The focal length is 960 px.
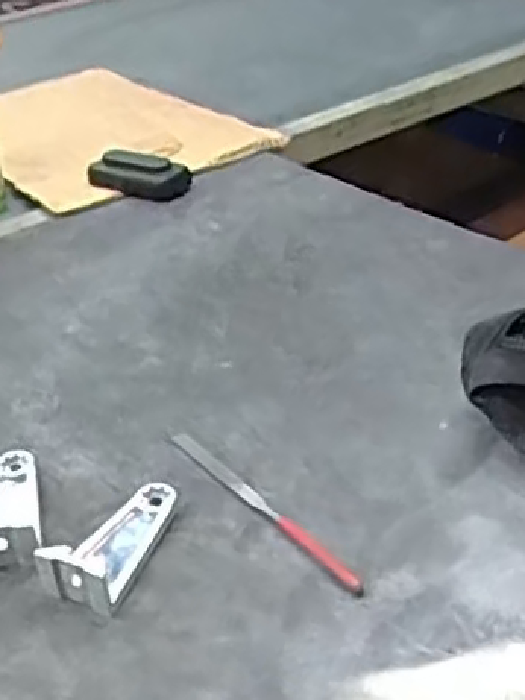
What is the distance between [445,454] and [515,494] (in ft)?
0.17

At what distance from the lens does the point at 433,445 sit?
2.006 ft

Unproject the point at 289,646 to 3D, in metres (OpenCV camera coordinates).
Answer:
(0.013, 0.149, 0.481)

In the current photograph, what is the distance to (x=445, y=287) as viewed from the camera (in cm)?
79.5

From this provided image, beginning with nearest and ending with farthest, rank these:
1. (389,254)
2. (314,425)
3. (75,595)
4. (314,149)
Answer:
(75,595)
(314,425)
(389,254)
(314,149)

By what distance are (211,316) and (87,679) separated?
359 millimetres

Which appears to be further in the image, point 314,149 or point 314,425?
point 314,149

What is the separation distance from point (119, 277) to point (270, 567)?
1.248 ft

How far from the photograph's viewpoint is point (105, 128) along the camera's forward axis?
1.17m

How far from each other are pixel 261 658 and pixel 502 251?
0.47m

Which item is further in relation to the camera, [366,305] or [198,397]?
[366,305]

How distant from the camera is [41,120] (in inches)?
47.09

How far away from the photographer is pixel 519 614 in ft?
1.64

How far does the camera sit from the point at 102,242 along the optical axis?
2.961 feet

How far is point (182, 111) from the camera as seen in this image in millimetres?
1184

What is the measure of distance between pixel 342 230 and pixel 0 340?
32.7 cm

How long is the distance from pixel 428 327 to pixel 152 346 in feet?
0.69

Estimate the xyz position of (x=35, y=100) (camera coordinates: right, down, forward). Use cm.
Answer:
(-30.1, -33.0, 125.6)

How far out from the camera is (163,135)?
1115 millimetres

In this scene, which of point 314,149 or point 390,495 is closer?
point 390,495

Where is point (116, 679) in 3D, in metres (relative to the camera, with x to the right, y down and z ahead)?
(-0.072, 0.162, 0.464)

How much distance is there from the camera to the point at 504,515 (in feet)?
1.82

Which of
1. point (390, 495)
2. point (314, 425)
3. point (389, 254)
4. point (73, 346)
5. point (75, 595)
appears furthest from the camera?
point (389, 254)
